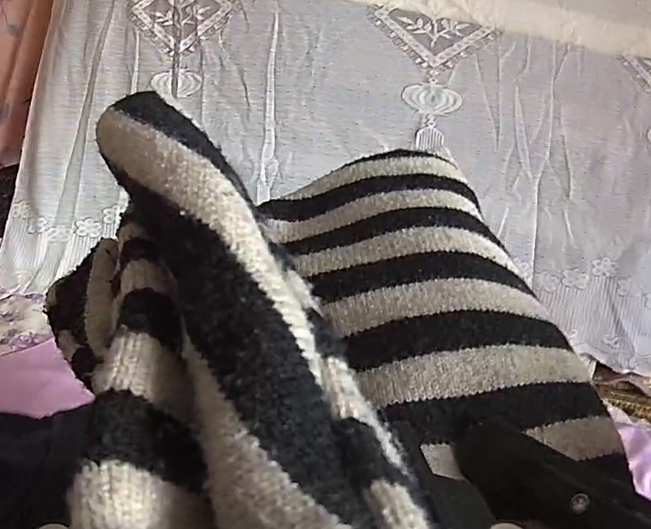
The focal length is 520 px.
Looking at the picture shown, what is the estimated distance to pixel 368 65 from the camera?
2.762 ft

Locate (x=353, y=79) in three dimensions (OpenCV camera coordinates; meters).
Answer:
(0.050, -0.315, 0.848)

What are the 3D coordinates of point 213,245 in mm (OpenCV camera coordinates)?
(-19, -3, 86)

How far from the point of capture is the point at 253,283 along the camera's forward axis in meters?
0.084

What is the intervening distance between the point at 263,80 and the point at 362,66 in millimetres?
171

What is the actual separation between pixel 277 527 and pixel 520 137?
88.9 centimetres

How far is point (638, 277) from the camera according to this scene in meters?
0.818

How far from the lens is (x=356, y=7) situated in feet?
2.698

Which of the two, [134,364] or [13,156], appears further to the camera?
[13,156]

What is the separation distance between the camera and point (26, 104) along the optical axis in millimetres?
1084

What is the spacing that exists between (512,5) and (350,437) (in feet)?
3.060

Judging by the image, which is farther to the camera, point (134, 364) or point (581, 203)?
point (581, 203)

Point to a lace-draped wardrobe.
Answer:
(453, 49)

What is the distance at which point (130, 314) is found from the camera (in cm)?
8.4

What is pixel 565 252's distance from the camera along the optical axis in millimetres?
857

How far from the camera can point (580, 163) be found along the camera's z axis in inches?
32.51

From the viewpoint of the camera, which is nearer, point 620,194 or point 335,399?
point 335,399

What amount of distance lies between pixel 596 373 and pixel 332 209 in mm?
882
